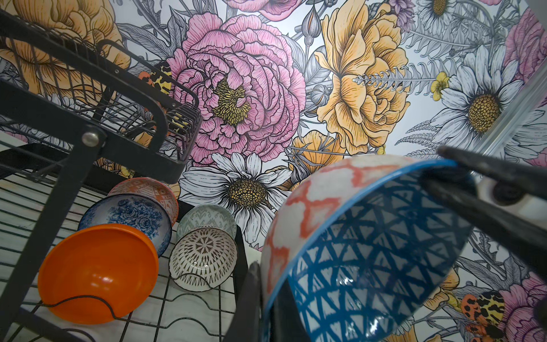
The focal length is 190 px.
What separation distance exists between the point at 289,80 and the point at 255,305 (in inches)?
18.88

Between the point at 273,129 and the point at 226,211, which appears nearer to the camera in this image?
the point at 226,211

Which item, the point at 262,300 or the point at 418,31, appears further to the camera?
the point at 418,31

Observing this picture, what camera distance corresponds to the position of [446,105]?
0.563 meters

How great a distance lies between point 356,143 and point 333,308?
49.7 centimetres

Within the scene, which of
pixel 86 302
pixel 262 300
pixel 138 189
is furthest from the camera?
pixel 138 189

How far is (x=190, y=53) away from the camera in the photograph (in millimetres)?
427

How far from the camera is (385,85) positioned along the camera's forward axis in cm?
52.0

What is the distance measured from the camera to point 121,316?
23.1cm

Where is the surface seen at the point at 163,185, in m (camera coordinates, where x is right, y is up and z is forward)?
(-0.184, -0.033, 0.339)

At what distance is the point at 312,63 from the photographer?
1.562ft

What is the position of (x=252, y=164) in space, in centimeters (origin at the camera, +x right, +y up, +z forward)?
(-4.1, 0.2, 51.8)

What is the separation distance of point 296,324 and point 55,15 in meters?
0.615

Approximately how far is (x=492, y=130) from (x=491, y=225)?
32.49 inches

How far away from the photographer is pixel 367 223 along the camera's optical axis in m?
0.130

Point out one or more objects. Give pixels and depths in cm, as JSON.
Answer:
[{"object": "pale green bowl", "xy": [206, 217], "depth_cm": 38.6}, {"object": "blue floral bowl", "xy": [130, 213], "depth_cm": 31.9}, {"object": "plain orange bowl", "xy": [97, 272], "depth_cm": 23.4}, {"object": "orange-white bowl", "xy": [144, 189], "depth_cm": 31.3}, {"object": "black-white bowl", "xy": [204, 257], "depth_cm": 37.5}]

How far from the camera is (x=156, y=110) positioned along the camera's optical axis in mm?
119

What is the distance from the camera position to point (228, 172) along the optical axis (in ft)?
1.679
